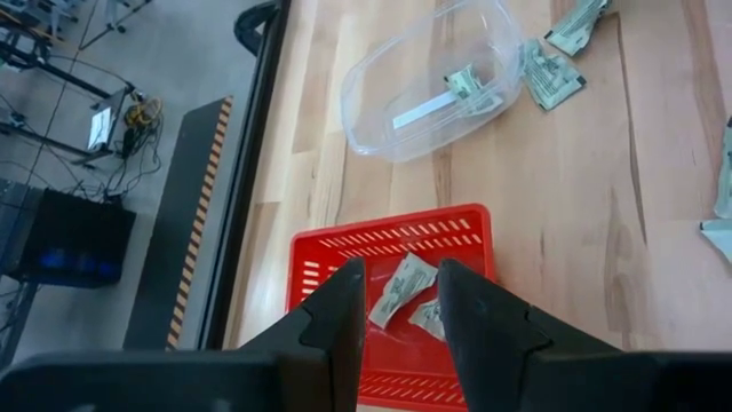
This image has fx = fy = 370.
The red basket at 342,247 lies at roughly 29.0 cm from the camera.
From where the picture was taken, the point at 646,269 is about 20.8 cm away.
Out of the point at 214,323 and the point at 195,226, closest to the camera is the point at 214,323.
